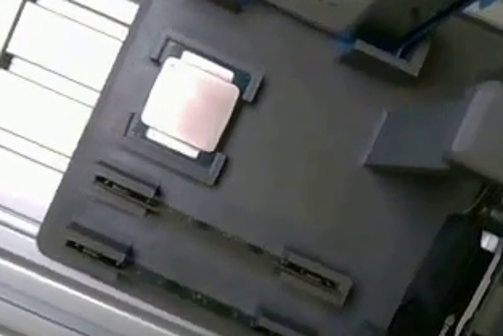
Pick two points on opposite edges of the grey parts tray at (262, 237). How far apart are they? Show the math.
Actual size ≈ 16.6 cm
Edges: (207, 325), (334, 44)
Size in the image = √((334 − 207)² + (325 − 44)²) = 308 px
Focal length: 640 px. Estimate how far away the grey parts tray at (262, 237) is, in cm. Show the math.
Distance = focal length × actual size / size in the image = 640 × 16.6 / 308 = 34.5 cm
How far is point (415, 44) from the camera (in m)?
0.301
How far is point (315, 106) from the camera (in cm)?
33.7
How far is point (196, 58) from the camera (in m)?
0.325
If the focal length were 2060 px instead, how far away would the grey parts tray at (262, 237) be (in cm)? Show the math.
Distance = focal length × actual size / size in the image = 2060 × 16.6 / 308 = 111.0 cm
